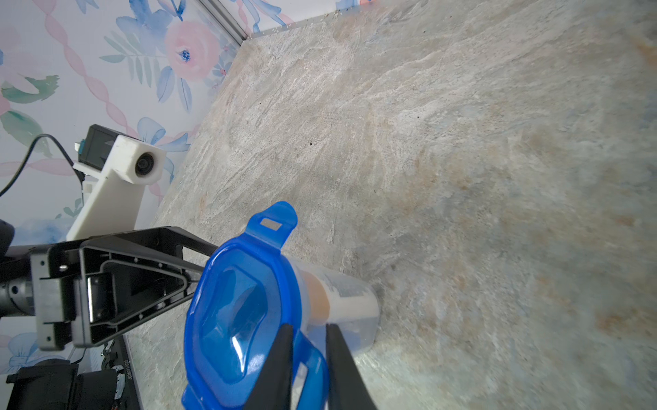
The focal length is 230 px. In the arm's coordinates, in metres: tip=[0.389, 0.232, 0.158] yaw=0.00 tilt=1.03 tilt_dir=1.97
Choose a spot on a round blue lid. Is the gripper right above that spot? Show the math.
Round blue lid: at (247, 298)
Going straight down, the gripper lands at: (315, 336)
Gap right in the image ≈ -0.048 m
Gap up in the image ≈ 0.015 m
Image right, in the arm's axes = (cos(yaw), sin(yaw)) = (cos(0.00), sin(0.00)) = (1.000, 0.000)
Image up, in the arm's axes = (-sin(yaw), cos(yaw)) = (0.000, 1.000)
Move = gap right · image right + gap up · image up = -0.048 · (1.000, 0.000) + 0.015 · (0.000, 1.000) = (-0.048, 0.015) m
Target = tip + move = (0.389, 0.232) + (-0.048, 0.015) = (0.341, 0.247) m
Length of the move = √((-0.048)² + 0.015²) = 0.050 m
Lined up (within 0.02 m)? 0.050 ≥ 0.02, so no
